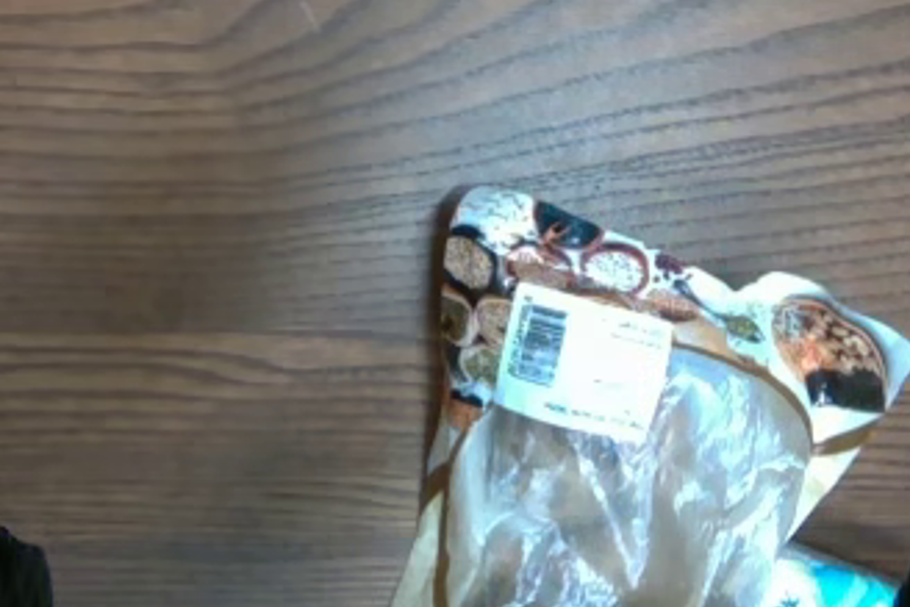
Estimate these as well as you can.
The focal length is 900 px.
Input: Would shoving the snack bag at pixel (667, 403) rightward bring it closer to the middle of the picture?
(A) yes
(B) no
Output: B
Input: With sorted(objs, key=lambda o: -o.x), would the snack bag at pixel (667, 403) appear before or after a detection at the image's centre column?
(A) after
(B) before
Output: B
